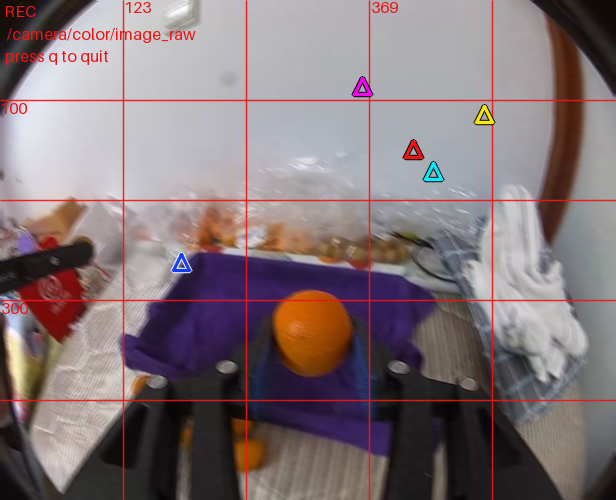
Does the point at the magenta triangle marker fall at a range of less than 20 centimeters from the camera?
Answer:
no
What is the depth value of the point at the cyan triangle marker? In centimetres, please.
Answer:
36.8 centimeters
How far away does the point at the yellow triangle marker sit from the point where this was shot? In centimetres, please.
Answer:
28.4 centimeters
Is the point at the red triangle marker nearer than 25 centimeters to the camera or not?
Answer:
no
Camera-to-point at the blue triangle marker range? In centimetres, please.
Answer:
40.2 centimeters
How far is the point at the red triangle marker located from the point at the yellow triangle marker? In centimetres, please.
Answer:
17.1 centimeters
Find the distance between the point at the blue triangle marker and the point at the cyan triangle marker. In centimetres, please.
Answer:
49.6 centimeters
